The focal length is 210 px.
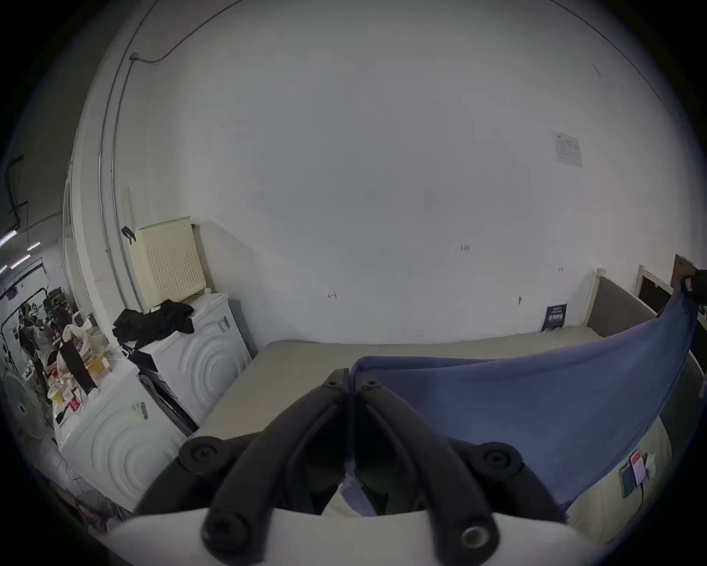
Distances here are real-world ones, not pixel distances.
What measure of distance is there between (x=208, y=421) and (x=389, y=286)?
1025mm

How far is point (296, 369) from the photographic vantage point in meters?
0.93

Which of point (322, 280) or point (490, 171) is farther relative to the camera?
point (322, 280)

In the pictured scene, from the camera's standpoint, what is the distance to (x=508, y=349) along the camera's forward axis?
0.81 m

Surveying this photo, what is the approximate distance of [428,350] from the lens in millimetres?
946

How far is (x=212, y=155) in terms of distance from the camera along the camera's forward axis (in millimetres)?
873

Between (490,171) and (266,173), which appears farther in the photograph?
(266,173)

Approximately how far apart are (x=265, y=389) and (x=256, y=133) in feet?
4.04

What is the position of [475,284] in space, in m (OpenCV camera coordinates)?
(0.574, 0.003, 0.883)

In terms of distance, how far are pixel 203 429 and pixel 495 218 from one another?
60.47 inches

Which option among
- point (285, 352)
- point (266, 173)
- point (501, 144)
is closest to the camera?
point (501, 144)

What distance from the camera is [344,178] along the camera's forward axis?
2.732ft

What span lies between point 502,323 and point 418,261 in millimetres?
583

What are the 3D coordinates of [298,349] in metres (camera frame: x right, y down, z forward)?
(-0.299, 0.356, 1.071)

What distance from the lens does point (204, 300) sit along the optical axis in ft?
3.17

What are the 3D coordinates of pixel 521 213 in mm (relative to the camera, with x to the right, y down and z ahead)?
(766, -321, 721)

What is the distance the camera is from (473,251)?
2.735 feet

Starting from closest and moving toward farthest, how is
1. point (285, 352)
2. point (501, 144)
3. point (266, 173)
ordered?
point (501, 144), point (266, 173), point (285, 352)

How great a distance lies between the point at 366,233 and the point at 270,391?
0.82 metres

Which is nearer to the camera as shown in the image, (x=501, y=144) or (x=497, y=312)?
(x=501, y=144)

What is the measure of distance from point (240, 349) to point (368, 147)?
4.143ft

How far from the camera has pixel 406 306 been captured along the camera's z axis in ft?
3.23

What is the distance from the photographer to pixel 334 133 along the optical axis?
2.493 feet
